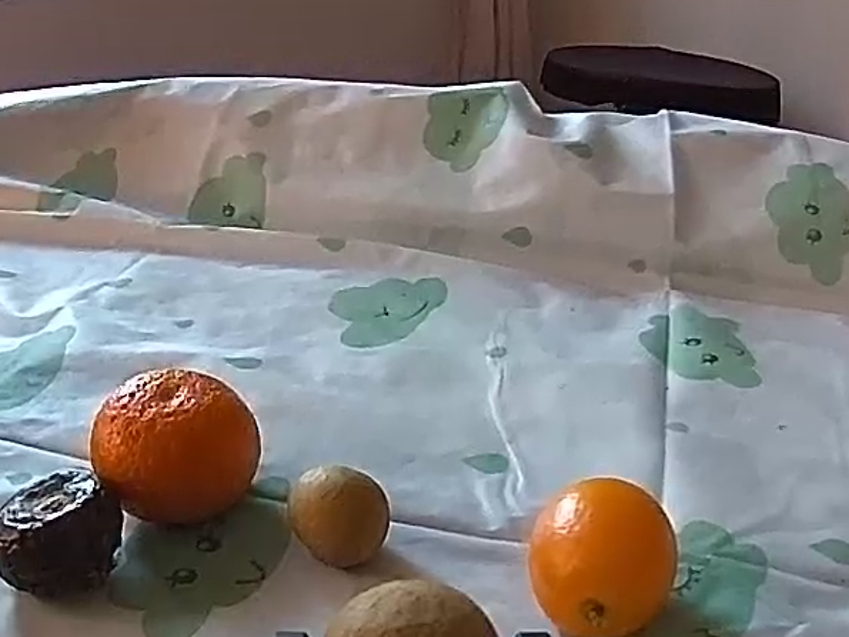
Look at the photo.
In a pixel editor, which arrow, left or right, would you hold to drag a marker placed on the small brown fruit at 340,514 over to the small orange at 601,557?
right
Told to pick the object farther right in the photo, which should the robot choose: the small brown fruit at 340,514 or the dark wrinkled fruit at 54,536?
the small brown fruit
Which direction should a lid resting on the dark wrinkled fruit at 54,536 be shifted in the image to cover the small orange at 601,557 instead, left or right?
right
